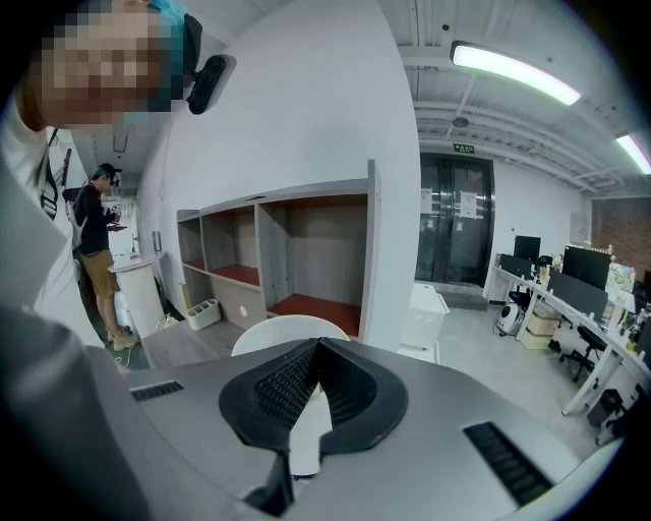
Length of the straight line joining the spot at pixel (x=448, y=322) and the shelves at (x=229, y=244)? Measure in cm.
My estimate is 302 cm.
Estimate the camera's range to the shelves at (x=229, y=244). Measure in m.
Roughly 0.61 m from the viewpoint.
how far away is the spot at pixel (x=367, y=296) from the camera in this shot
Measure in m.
Roughly 0.25 m.
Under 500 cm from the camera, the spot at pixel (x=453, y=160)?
yes
